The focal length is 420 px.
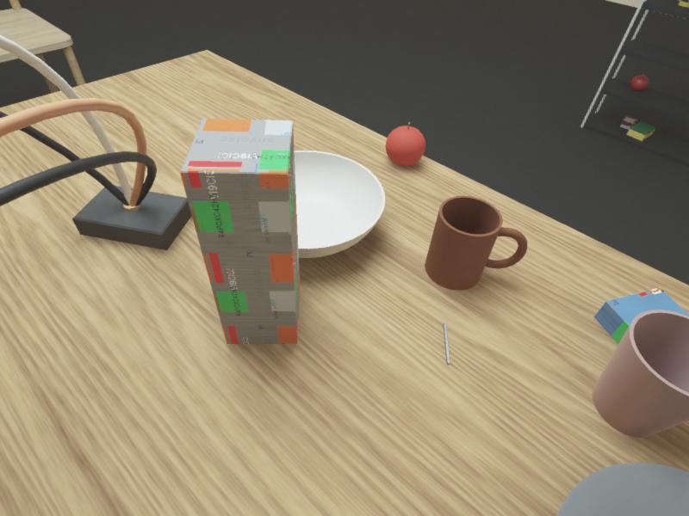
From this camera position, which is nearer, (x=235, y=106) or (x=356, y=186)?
(x=356, y=186)

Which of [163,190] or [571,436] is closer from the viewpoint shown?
[571,436]

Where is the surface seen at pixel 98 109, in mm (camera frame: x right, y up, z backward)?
(-195, 118, -337)

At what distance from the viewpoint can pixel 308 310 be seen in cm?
45.8

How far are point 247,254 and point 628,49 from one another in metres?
2.179

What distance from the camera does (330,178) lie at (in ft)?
1.924

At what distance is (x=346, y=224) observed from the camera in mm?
552

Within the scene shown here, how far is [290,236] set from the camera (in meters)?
0.322

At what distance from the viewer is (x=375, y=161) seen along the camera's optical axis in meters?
0.670

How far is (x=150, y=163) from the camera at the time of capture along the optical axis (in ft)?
1.401

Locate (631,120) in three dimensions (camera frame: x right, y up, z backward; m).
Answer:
(1.389, 0.664, -2.052)

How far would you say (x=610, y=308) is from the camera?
0.446m

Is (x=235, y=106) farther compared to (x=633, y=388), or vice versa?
(x=235, y=106)

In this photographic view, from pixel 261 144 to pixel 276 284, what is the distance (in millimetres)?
118

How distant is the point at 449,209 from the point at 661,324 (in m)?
0.223

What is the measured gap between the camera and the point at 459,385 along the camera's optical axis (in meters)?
0.404

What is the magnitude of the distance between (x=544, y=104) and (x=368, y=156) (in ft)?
6.531
